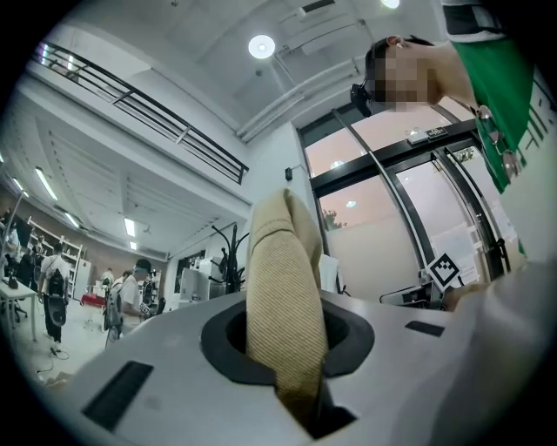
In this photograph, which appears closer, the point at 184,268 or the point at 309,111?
the point at 184,268

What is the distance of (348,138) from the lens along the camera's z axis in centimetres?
185.5

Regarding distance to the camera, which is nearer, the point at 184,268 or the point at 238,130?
the point at 184,268

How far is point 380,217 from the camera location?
4.063 feet

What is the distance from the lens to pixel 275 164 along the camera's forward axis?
217.0cm

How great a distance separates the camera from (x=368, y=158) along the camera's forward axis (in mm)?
1432

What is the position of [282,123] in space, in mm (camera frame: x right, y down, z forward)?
(41, -2360, 2680)

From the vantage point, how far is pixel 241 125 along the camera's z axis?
284.5 centimetres

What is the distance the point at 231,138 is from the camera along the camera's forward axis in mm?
2762

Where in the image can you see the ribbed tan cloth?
[282,297]

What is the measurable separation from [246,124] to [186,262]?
4753 millimetres

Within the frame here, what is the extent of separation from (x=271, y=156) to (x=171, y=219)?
2536 millimetres

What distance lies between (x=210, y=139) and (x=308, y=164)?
186.9 cm

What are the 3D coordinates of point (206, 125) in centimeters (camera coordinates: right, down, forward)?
(-156.3, -205.1, 219.1)

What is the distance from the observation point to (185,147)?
162.3 centimetres

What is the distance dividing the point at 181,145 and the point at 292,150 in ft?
5.854

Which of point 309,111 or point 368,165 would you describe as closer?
point 368,165

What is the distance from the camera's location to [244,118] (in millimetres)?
2849
